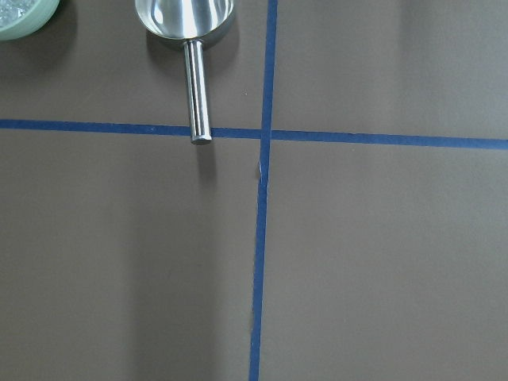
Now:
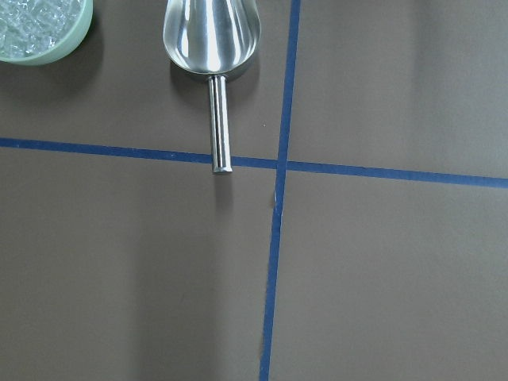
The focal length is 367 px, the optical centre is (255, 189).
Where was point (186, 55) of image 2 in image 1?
[160, 22]
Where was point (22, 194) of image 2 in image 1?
[1, 174]
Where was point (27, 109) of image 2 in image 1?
[2, 87]
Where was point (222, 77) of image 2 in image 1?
[198, 42]
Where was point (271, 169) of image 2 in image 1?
[255, 139]
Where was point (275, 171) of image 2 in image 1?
[259, 141]
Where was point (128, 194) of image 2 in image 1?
[109, 171]
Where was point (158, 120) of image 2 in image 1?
[136, 93]
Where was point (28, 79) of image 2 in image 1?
[1, 57]
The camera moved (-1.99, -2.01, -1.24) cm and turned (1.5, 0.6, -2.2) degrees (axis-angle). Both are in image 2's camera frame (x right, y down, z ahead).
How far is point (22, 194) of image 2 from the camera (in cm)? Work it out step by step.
Match in image 1: (1, 174)
Lens distortion: small
With the camera's turn undone = (1, 174) rotated by (-1.5, -0.6, 2.2) degrees = (-4, 174)
Parallax in x = -4 − 22 = -26 px
Pixels from centre = -4 − 255 = -259 px
Depth = (focal length × move right − pixels from centre × move ahead) ÷ parallax = (367 × (-1.99) − (-259) × (-1.24)) ÷ (-26) = (-730.33 − 321.16) ÷ (-26) = -1051.49 ÷ (-26) = 40.4 cm
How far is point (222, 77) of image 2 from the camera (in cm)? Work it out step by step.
Match in image 1: (198, 42)
Lens distortion: small
With the camera's turn undone = (198, 42) rotated by (-1.5, -0.6, 2.2) degrees = (200, 51)
Parallax in y = 51 − 77 = -26 px
Pixels from centre = 51 − 189 = -138 px
Depth = (focal length × move down − pixels from centre × move ahead) ÷ parallax = (367 × (-2.01) − (-138) × (-1.24)) ÷ (-26) = (-737.67 − 171.12) ÷ (-26) = -908.79 ÷ (-26) = 35.0 cm
